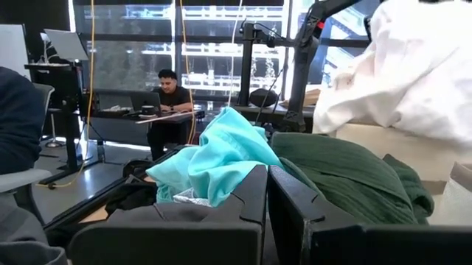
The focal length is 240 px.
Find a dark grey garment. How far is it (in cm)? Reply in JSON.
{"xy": [25, 249], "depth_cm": 14.1}
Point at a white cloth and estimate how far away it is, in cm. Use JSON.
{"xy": [402, 87], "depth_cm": 38.7}
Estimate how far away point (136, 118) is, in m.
2.123
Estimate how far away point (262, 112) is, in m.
1.126
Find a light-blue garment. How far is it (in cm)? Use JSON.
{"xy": [209, 168], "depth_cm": 22.2}
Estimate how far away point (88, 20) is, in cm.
339.4
